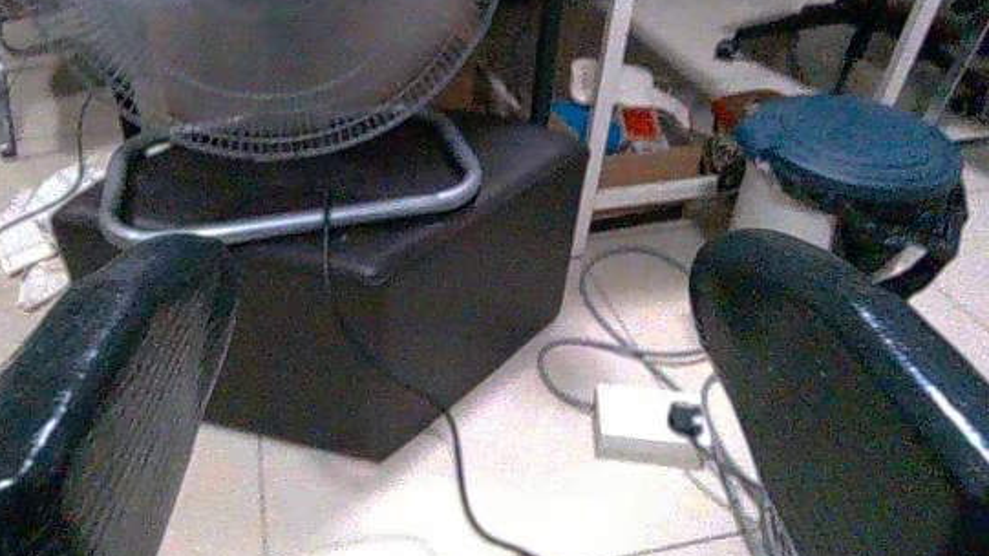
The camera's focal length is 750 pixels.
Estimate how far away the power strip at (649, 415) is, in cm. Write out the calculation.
Actual size: about 9.7 cm
Edge pixels: (644, 462), (653, 388)
Size in pixels = sqrt((653 - 644)^2 + (462 - 388)^2) = 75 px
Distance from the camera = focal length * actual size / size in pixels = 750 * 9.7 / 75 = 97.0 cm
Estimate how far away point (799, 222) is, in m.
1.020
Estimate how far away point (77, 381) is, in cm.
6.5
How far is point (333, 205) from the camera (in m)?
0.820
